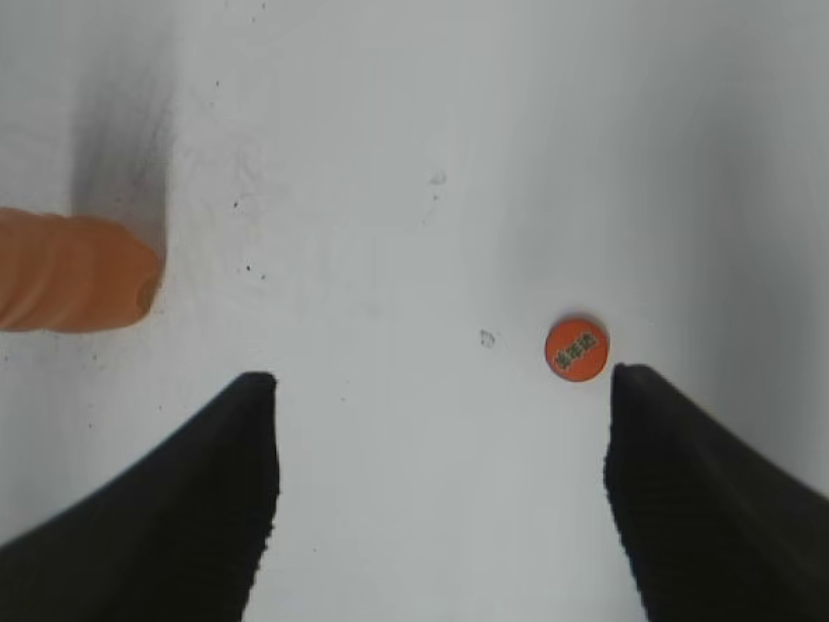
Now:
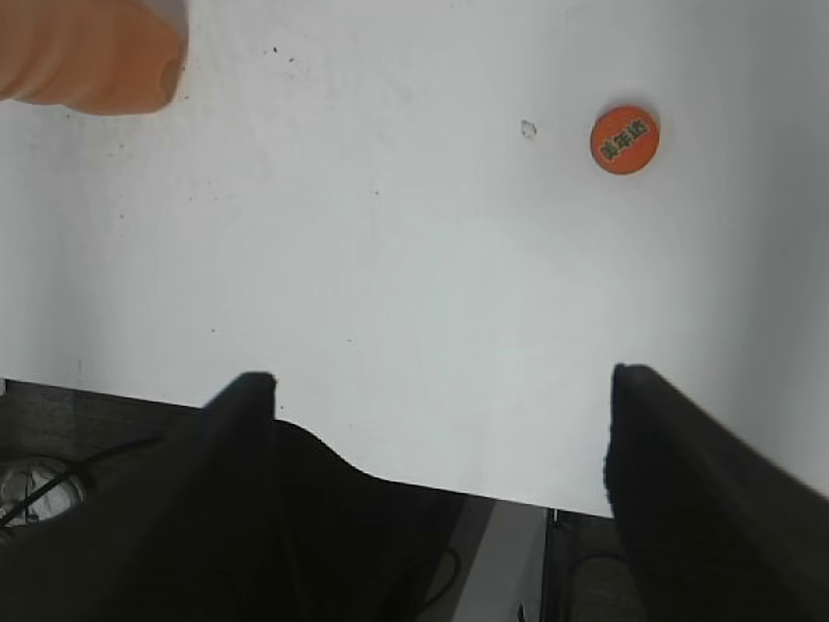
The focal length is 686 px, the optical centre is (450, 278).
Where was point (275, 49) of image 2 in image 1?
[248, 268]
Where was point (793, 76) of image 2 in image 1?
[724, 291]
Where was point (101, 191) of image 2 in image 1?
[71, 401]
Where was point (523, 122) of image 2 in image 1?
[482, 332]
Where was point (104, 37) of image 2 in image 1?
[85, 268]
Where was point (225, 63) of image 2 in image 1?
[200, 279]
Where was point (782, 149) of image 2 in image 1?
[722, 357]
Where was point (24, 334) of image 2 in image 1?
out of view
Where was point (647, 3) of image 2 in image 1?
[587, 227]
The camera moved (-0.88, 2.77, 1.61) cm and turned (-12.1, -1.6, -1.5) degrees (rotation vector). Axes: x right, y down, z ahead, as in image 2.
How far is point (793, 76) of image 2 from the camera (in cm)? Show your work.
In image 1: (724, 291)
Lens distortion: small
Corrected for the turn = (724, 291) rotated by (12.1, 1.6, 1.5) degrees = (753, 151)
Shift in y = 151 - 76 = 75 px
Pixels from centre = 151 - 278 = -127 px
Depth = (focal length * move down - pixels from centre * move ahead) / shift = (686 * 2.77 - (-127) * 1.61) / 75 = (1900.22 - (-204.47)) / 75 = 2104.69 / 75 = 28.1 cm
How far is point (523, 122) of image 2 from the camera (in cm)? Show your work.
In image 1: (482, 332)
Lens distortion: small
Corrected for the turn = (482, 332) rotated by (12.1, 1.6, 1.5) degrees = (502, 188)
Shift in y = 188 - 122 = 66 px
Pixels from centre = 188 - 278 = -90 px
Depth = (focal length * move down - pixels from centre * move ahead) / shift = (686 * 2.77 - (-90) * 1.61) / 66 = (1900.22 - (-144.9)) / 66 = 2045.12 / 66 = 31.0 cm
